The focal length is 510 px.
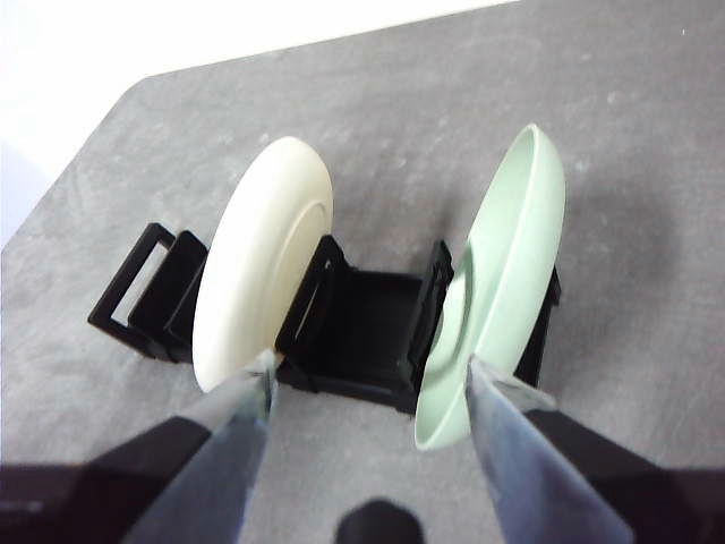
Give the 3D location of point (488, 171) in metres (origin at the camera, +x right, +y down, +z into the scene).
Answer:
(0.112, -0.095, 0.489)

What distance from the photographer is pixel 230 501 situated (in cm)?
10.0

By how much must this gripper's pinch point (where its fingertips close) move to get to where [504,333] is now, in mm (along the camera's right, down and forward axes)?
(58, 2, 88)

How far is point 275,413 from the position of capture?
17.04 inches

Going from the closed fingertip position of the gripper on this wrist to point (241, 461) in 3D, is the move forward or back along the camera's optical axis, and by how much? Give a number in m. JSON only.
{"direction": "back", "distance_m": 0.029}

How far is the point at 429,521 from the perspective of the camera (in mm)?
338

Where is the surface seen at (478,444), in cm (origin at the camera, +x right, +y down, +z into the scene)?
(2.5, 4.1, 11.9)

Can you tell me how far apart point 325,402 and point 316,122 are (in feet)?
1.24

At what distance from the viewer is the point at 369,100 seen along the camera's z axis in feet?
2.07

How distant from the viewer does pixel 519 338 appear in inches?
8.95

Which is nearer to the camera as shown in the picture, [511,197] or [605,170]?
[511,197]

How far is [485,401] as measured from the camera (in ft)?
0.37

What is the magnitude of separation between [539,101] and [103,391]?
21.01 inches

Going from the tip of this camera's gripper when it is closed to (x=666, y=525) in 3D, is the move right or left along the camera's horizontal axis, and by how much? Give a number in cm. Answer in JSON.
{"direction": "right", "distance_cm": 3.4}

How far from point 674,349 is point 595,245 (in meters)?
0.10

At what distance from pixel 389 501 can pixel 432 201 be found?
0.898 feet

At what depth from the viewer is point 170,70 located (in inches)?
36.48

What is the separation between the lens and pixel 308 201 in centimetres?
35.5

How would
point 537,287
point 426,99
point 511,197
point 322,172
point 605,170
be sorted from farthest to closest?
point 426,99 > point 605,170 > point 322,172 > point 511,197 > point 537,287

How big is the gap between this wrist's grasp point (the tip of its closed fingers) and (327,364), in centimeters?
30.2

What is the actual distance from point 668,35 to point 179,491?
0.58 meters

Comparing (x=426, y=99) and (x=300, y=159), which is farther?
(x=426, y=99)

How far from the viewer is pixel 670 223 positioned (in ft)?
1.27

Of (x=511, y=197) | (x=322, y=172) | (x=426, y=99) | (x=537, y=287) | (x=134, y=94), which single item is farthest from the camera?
(x=134, y=94)

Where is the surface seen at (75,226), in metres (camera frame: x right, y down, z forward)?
(-0.431, -0.065, 0.746)

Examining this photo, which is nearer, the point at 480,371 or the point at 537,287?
the point at 480,371

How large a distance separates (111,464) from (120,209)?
728mm
